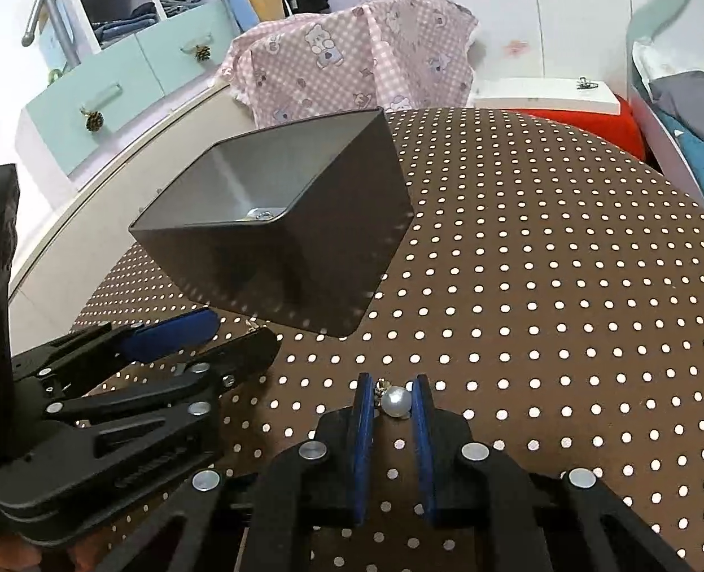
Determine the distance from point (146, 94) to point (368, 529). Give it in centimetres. 106.2 cm
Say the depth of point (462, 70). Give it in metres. Somewhere near 1.026 m.
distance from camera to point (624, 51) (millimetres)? Approximately 826 mm.
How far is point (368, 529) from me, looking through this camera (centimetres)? It's roughly 9.7 cm from the lens.
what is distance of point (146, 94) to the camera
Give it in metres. Around 0.739 m.
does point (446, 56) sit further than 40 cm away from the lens Yes
